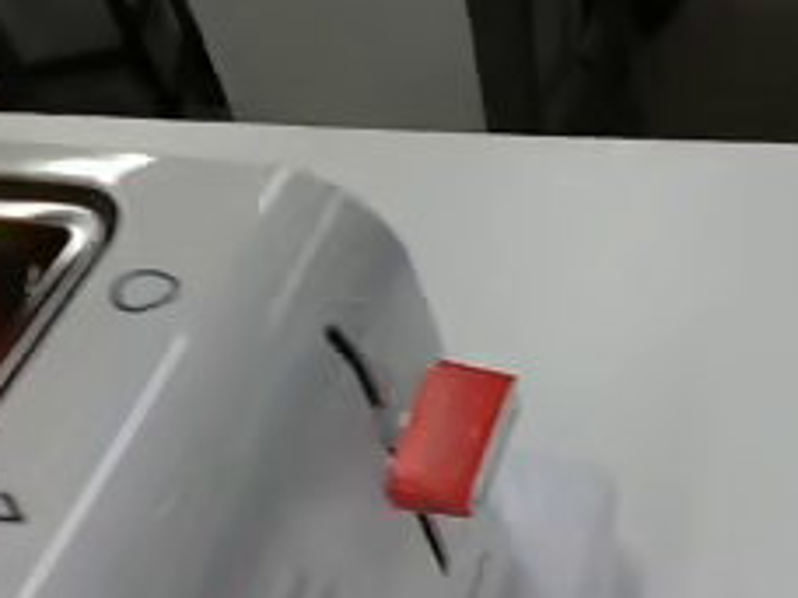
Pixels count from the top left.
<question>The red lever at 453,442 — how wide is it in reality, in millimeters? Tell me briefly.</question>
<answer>A gripper closing on the red lever at 453,442 needs an opening of about 21 mm.</answer>
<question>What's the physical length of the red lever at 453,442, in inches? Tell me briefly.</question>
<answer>End to end, the red lever at 453,442 spans about 1.4 in.</answer>
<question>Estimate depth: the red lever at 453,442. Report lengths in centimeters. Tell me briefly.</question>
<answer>The depth of the red lever at 453,442 is 23.2 cm.</answer>
